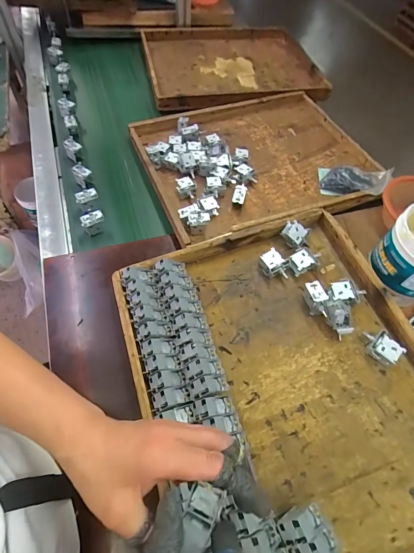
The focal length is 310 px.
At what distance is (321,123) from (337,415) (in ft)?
2.191

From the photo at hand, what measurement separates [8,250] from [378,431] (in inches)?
39.22

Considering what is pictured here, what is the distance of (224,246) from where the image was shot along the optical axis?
0.540m

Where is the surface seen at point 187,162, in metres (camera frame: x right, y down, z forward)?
(-0.041, -0.242, 0.658)

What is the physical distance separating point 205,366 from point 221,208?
1.104 feet

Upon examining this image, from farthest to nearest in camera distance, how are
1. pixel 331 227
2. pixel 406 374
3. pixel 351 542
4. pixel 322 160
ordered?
pixel 322 160, pixel 331 227, pixel 406 374, pixel 351 542

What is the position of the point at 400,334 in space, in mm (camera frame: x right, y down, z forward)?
(283, 84, 452)

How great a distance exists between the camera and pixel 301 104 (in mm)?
808

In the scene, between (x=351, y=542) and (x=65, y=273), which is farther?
(x=65, y=273)

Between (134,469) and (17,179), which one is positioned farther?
(17,179)

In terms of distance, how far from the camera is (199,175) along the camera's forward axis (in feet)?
2.195

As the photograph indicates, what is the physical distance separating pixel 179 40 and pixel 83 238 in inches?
28.11

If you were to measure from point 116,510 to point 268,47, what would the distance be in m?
1.148

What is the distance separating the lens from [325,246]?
0.541 meters

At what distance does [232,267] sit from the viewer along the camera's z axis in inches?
21.18

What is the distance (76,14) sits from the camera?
802 millimetres

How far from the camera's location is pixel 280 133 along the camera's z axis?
0.756 m

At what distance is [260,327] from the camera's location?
48.4 centimetres

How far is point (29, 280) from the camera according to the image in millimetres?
916

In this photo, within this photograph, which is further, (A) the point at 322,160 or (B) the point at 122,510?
(A) the point at 322,160

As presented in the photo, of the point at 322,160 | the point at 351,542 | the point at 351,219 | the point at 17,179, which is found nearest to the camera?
the point at 351,542

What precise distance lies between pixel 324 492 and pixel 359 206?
1.699 feet

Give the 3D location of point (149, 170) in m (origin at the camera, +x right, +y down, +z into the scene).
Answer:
(-0.124, -0.231, 0.672)
